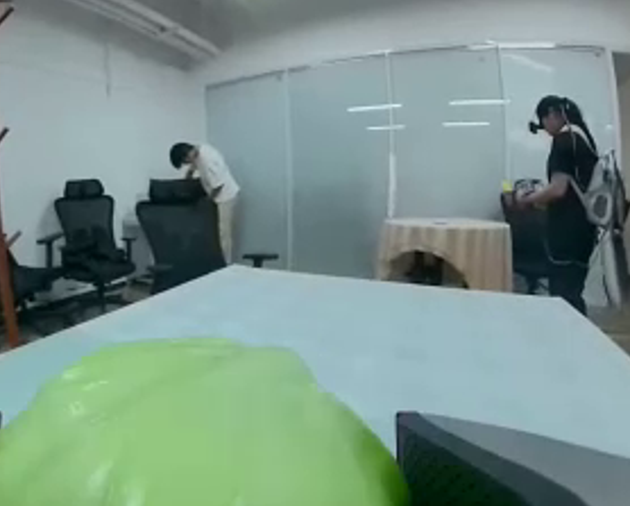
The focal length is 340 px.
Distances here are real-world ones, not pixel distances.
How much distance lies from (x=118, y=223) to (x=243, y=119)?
71.55 inches

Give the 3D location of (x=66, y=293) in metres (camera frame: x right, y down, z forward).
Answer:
(-2.052, 0.363, 2.336)

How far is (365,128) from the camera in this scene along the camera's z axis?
10.947 ft

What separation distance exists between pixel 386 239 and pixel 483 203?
3.937ft

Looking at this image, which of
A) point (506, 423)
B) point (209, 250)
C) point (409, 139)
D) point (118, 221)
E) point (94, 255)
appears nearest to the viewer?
point (506, 423)

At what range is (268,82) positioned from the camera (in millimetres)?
3471

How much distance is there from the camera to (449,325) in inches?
21.73

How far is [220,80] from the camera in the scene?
3.580 m

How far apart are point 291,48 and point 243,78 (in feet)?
2.028

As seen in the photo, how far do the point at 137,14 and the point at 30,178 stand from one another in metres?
1.734

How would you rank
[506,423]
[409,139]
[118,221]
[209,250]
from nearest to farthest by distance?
[506,423], [209,250], [118,221], [409,139]

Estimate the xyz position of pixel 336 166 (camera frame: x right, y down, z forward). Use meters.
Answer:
(0.234, -0.862, 3.460)

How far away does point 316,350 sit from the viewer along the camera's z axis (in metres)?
0.447

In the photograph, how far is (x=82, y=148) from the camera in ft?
7.649

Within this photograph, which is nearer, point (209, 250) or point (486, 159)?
point (209, 250)

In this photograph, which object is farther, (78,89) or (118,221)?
(118,221)

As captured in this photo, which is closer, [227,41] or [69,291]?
[69,291]

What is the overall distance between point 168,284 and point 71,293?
60.68 inches

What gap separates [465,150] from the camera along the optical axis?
3163 mm

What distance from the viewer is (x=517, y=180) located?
3.061 m

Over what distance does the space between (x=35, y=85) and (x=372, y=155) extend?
3.070 meters

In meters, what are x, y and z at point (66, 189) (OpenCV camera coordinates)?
(-1.894, -0.511, 2.142)

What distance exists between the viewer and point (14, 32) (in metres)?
1.627
